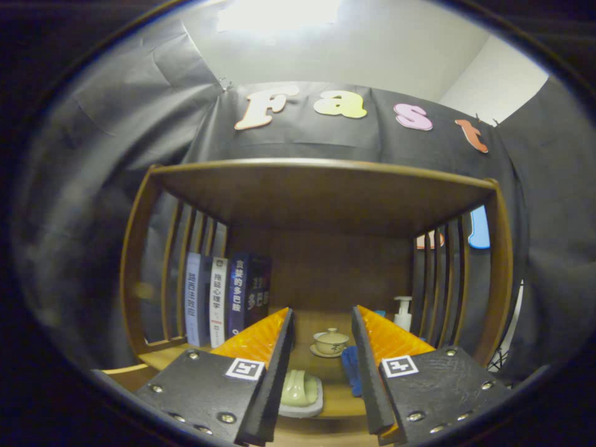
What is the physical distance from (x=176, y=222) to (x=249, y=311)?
0.259 meters

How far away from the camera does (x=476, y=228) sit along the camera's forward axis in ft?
1.708

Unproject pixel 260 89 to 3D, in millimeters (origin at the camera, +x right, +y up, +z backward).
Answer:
(-231, 818, -840)

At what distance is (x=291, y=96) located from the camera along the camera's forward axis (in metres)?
0.784

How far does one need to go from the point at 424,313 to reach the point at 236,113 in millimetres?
1105

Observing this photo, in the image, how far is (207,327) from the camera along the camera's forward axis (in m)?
0.368

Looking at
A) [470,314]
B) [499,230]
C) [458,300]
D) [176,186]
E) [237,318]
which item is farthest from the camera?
[470,314]

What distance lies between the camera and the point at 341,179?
0.258 metres

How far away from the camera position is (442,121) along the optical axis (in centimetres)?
68.2

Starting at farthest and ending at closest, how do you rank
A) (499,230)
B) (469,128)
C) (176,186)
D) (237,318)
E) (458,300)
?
(469,128) → (237,318) → (176,186) → (458,300) → (499,230)

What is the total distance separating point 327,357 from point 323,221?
369 mm

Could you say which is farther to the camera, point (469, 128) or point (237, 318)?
point (469, 128)

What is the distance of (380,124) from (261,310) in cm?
86.0

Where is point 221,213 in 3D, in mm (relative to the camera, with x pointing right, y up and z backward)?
(-189, 28, -477)

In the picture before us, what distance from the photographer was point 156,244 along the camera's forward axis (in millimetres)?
567

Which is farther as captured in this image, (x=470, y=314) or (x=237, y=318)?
(x=470, y=314)

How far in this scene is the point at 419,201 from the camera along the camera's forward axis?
28.0 centimetres

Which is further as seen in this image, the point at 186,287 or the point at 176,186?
the point at 186,287

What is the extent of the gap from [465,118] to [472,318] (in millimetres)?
1153

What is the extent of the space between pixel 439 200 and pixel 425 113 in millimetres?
828

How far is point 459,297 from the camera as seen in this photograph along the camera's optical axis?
0.242 meters

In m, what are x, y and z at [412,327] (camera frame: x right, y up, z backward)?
(0.273, -0.295, -0.379)

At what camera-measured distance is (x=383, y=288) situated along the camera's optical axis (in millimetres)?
480
